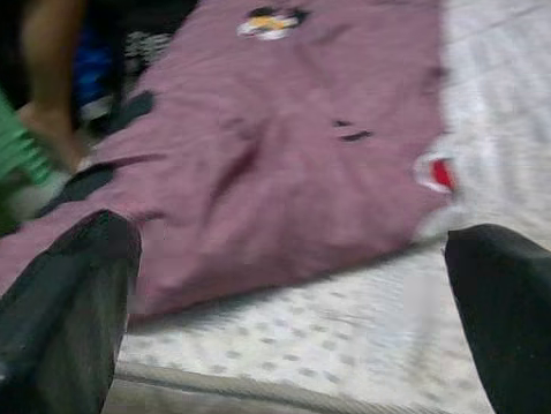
Of the surface at (521, 15) and the surface at (323, 147), the one with the larger depth is the surface at (521, 15).
Of the surface at (263, 379) and the surface at (270, 167), the one with the larger depth is the surface at (270, 167).
The depth at the surface at (263, 337) is 34cm.
Along the camera's viewing axis, the surface at (423, 348) is 33cm out.
